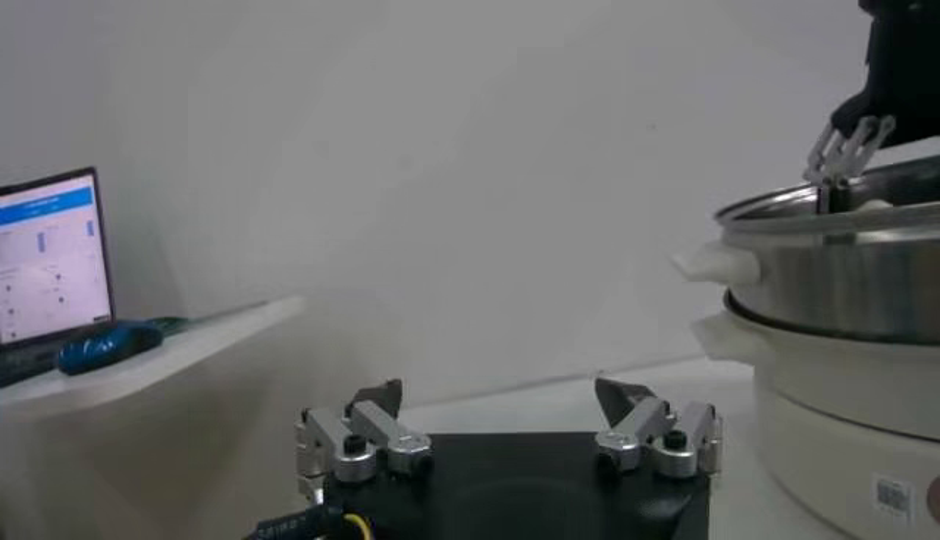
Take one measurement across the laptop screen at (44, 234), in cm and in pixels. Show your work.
Real span ≈ 23.2 cm
Edges: (37, 180), (58, 331)
Span in the image = sqrt((58 - 37)^2 + (331 - 180)^2) = 152 px
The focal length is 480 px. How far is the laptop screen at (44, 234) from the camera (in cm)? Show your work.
Depth = focal length * real span / span in the image = 480 * 23.2 / 152 = 73.3 cm
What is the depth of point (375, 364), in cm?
75.8
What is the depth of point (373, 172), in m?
0.711
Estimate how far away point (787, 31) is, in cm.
60.5
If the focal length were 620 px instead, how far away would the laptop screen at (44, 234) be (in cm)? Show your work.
Depth = focal length * real span / span in the image = 620 * 23.2 / 152 = 94.6 cm
